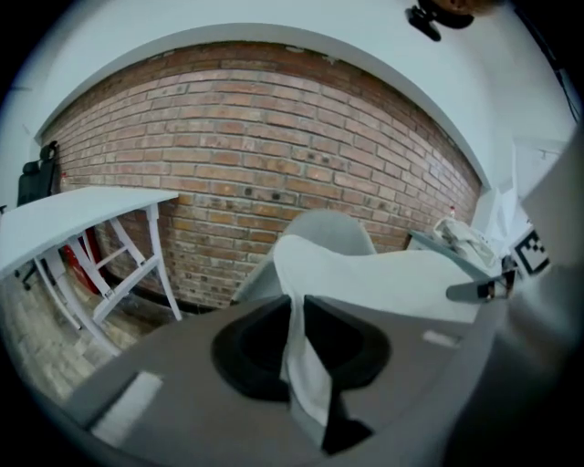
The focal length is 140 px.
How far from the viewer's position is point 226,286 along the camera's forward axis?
0.656m

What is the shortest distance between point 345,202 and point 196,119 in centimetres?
70.4

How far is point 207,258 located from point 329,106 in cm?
85.1

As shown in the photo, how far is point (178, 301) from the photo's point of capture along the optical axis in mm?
663

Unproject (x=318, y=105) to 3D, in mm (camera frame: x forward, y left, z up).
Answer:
(422, -96, 486)

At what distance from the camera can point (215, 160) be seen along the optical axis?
0.451m

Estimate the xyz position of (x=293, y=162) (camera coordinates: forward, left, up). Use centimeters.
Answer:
(49.3, 0.0, 25.7)

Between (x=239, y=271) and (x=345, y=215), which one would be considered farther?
(x=239, y=271)

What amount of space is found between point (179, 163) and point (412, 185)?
44.04 inches

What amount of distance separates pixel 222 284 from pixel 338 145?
33.49 inches

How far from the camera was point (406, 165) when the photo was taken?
54.6 cm

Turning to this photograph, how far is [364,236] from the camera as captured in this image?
16.77 inches

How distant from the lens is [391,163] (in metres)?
0.536

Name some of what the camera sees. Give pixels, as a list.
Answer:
- white cushion (384, 279)

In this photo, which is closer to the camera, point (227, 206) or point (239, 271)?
point (227, 206)

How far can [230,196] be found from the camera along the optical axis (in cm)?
50.7

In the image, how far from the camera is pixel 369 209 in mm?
601
